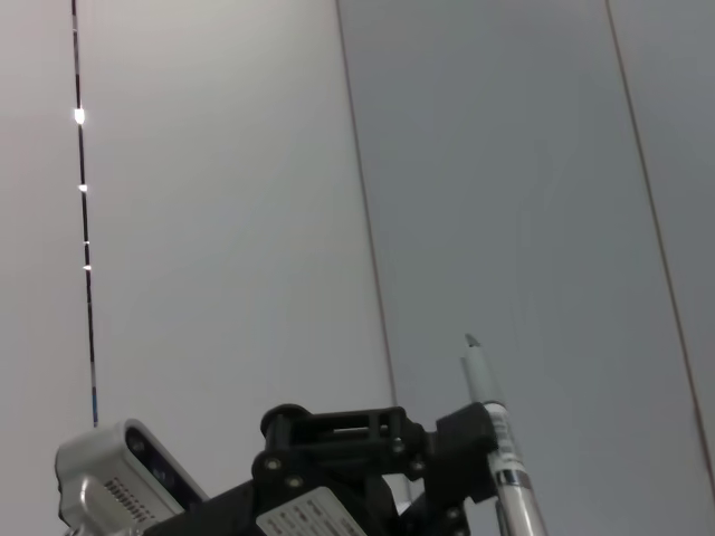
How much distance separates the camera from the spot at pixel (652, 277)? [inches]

21.7 in

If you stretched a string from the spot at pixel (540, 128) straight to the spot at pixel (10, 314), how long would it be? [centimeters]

57.3 cm

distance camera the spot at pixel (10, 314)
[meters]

0.716 m

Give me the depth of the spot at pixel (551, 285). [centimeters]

64.2 cm

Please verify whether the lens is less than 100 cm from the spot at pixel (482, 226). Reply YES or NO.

YES

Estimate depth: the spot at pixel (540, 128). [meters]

0.656 m

